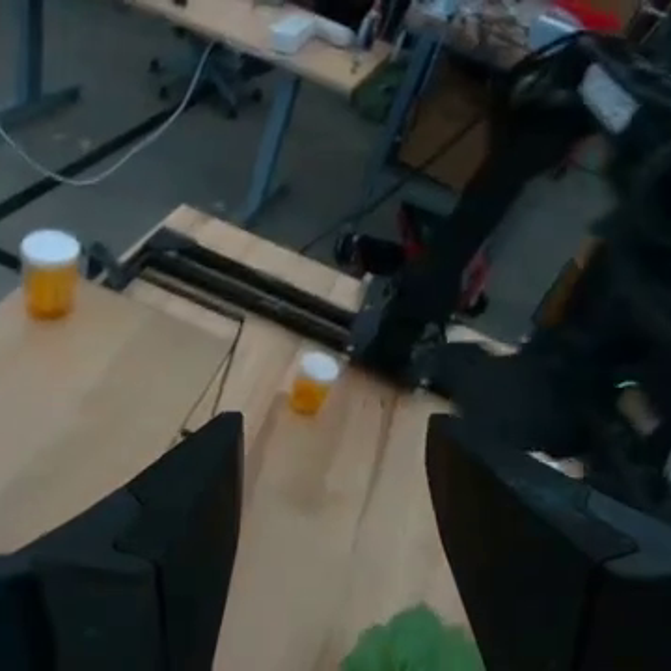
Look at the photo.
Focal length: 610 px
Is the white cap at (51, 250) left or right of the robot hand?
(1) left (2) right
(1)
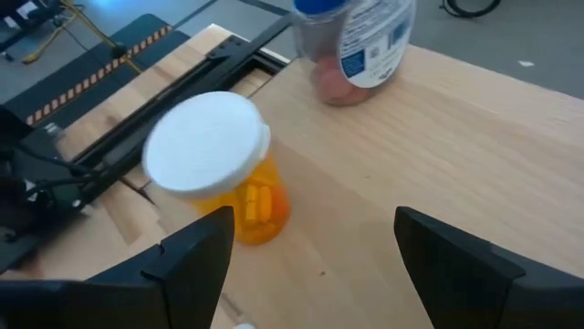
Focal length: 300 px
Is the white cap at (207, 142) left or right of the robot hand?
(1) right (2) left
(2)
